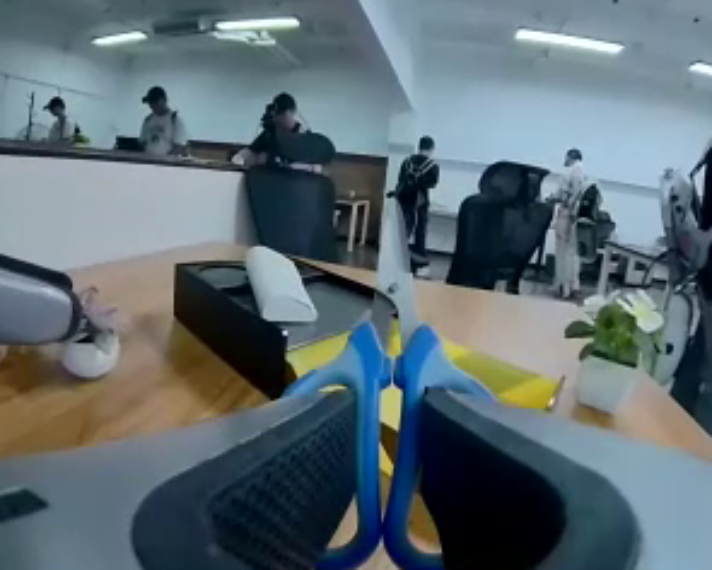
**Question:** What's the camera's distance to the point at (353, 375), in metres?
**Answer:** approximately 0.117 metres

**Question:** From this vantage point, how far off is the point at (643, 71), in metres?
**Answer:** approximately 3.526 metres

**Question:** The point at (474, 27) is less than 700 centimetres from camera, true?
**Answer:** yes

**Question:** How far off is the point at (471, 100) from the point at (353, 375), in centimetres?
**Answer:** approximately 517.1 centimetres

